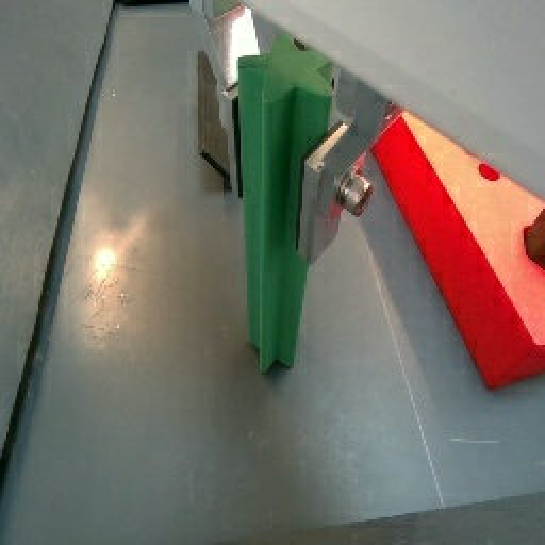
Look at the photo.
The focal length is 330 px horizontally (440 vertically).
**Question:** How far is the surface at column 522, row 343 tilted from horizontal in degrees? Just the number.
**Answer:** 90

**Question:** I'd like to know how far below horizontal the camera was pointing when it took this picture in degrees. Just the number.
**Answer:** 54

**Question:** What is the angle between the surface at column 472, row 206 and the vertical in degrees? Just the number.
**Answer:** 90

